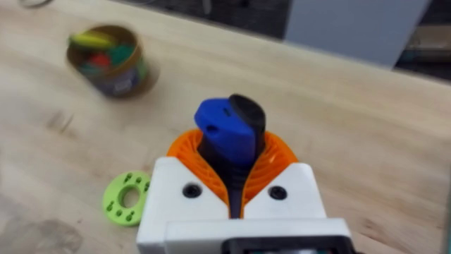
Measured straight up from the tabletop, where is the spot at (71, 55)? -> Its height is 9 cm.
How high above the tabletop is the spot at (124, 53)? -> It's 7 cm up.
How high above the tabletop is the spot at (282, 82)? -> It's 0 cm up.
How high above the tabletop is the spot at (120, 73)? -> Its height is 8 cm.
